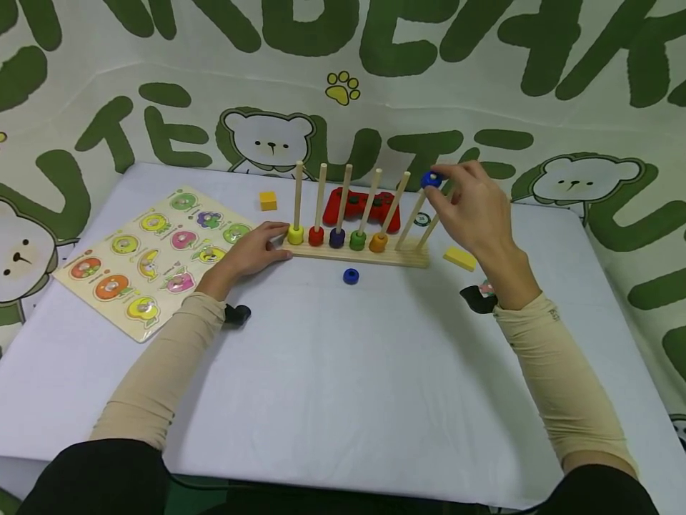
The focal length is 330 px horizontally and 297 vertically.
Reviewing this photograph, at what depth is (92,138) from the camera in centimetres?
53.7

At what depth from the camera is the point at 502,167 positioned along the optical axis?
2.246ft

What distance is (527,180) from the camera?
0.706 m

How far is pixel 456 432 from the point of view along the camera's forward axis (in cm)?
47.6

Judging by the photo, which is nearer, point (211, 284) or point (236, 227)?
point (211, 284)

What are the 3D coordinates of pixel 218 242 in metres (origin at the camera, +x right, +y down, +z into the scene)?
(-0.232, -0.031, 0.605)

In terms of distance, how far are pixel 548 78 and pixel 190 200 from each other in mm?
648

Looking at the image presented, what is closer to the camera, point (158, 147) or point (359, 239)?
point (359, 239)

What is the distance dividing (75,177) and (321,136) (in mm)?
455

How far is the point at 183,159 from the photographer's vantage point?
0.696 meters

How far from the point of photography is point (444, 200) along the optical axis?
421 mm

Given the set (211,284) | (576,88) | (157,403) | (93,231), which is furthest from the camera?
(93,231)

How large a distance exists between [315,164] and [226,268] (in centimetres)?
34.1

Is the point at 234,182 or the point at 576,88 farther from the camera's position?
the point at 234,182

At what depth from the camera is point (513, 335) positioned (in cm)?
39.8

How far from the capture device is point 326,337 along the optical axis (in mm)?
533

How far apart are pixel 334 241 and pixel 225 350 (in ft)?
0.912

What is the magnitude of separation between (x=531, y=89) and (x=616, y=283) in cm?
45.1

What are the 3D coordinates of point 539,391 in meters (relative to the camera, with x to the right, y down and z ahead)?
(0.222, 0.168, 0.388)

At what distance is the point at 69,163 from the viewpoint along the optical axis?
0.539 meters

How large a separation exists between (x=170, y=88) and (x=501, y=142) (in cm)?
60.5

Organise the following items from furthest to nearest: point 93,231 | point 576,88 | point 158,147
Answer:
1. point 158,147
2. point 93,231
3. point 576,88

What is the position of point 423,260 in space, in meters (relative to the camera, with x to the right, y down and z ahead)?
(0.151, 0.007, 0.631)
